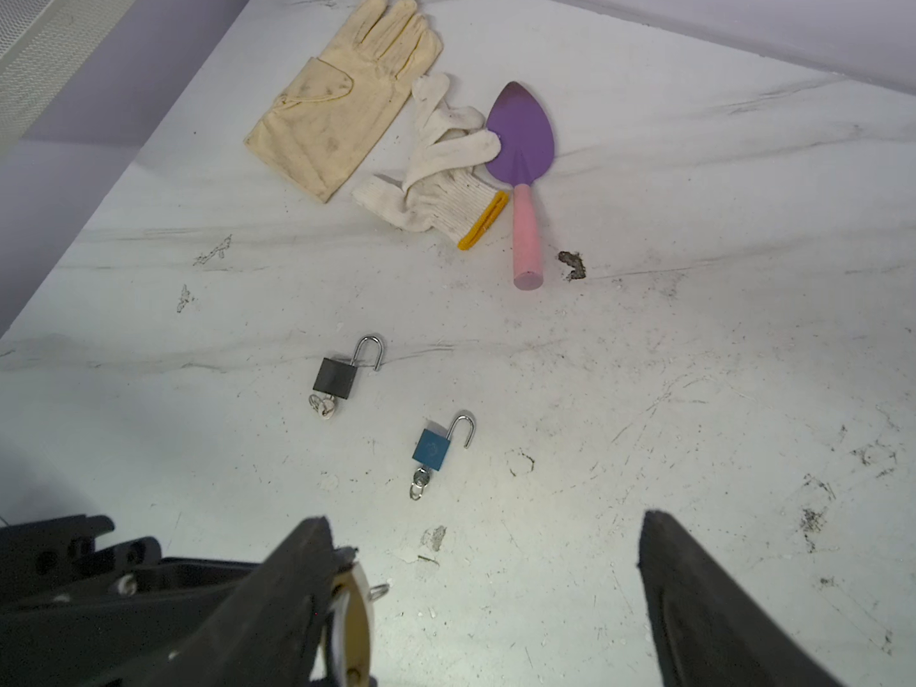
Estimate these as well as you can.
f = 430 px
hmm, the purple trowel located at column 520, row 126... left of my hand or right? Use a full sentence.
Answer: Relative to the gripper, the purple trowel is on the right.
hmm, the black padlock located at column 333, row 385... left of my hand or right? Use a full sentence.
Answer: Relative to the gripper, the black padlock located at column 333, row 385 is on the left.
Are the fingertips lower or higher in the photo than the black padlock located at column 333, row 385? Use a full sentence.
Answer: In the photo, the fingertips appear lower than the black padlock located at column 333, row 385.
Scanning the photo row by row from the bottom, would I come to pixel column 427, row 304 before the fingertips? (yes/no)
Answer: No.
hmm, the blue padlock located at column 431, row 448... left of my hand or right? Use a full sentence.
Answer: Relative to the gripper, the blue padlock located at column 431, row 448 is on the left.
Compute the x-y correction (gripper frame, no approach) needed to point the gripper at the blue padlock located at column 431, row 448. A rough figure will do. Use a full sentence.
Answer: To center the blue padlock located at column 431, row 448 on the tool axis, the gripper moves 4 centimetres left and 18 centimetres down.
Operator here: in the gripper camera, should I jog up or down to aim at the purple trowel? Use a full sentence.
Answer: As shown by the wrist cam, the gripper reaches the purple trowel in aim by moving up.
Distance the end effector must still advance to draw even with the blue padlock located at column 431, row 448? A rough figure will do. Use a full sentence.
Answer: The remaining forward travel before the fingers are even with the blue padlock located at column 431, row 448 is 20 centimetres.
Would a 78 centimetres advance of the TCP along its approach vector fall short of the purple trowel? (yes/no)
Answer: no
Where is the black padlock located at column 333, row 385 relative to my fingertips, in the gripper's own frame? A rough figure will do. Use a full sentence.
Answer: The hand-frame displacement from the fingertips to the black padlock located at column 333, row 385 is 13 centimetres left, 16 centimetres down and 25 centimetres forward.
